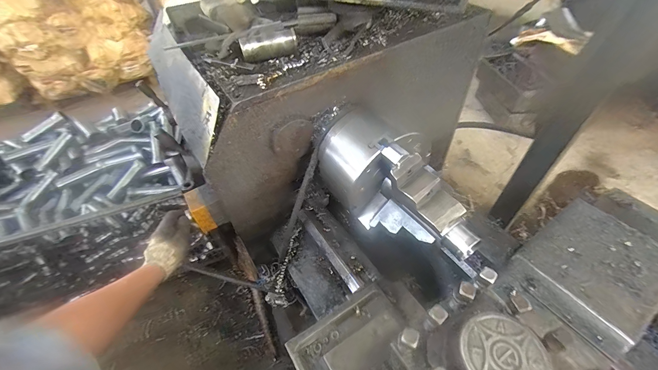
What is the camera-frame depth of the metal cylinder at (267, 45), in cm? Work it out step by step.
Edges: (241, 51), (296, 38)
True size across the view ≈ 11.3 cm
Size in the image = √((296 - 241)² + (51 - 38)²) = 57 px
Focal length ≈ 290 px
Distance = focal length · true size / size in the image = 290 · 11.3 / 57 = 57.5 cm
